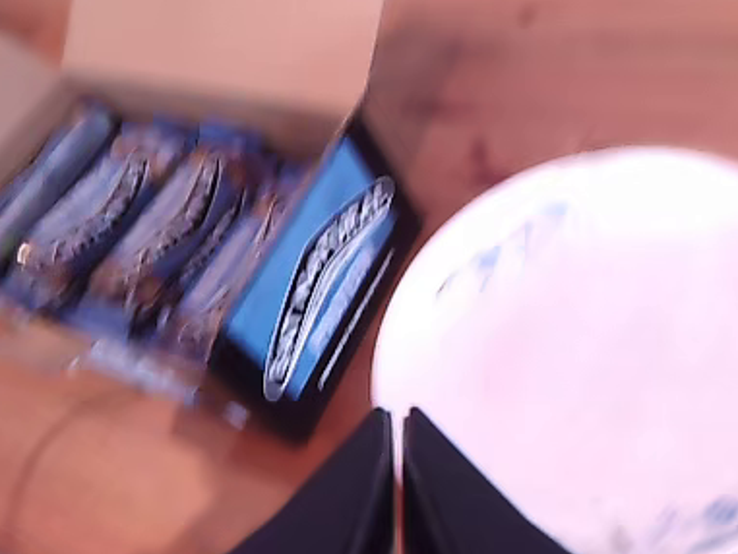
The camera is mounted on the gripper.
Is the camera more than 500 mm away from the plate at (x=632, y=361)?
no

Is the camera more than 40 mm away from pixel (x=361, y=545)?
yes

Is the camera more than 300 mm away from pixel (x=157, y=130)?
yes

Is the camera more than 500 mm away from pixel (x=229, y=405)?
no

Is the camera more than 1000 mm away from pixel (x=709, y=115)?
no

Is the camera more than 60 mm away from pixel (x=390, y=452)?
yes

